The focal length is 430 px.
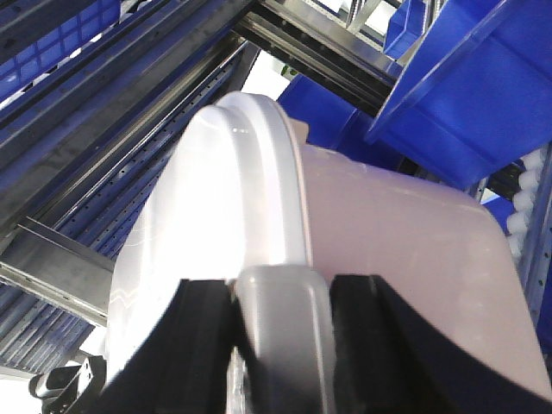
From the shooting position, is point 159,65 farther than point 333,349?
Yes

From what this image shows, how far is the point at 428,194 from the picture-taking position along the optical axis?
172 millimetres

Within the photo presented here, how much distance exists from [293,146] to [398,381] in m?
0.070

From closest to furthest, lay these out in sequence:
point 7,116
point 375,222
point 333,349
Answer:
point 333,349
point 375,222
point 7,116

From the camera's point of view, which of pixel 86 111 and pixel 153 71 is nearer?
pixel 86 111

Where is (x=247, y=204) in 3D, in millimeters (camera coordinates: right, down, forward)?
(-8, 3, 114)

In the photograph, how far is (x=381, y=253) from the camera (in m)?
0.146

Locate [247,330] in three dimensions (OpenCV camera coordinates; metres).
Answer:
(-0.006, 0.031, 0.095)

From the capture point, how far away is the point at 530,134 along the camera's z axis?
0.488 m

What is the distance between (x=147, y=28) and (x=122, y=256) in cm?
39.2

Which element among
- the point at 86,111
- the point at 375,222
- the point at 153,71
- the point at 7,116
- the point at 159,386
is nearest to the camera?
the point at 159,386

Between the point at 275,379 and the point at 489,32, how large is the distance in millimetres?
427

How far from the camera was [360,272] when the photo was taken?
13.6 centimetres

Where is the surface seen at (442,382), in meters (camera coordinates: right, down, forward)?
(0.026, 0.030, 0.067)

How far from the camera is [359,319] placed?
9.0 cm

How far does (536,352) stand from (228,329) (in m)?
0.129

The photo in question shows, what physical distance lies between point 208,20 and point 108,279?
0.428 m

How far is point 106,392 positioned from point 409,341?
0.172 feet

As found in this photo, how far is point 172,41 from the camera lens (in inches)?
24.41

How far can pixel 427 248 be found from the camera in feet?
0.512

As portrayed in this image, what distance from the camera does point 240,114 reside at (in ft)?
0.455

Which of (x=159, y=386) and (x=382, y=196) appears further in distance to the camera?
(x=382, y=196)

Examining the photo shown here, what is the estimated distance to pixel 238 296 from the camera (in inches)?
3.98
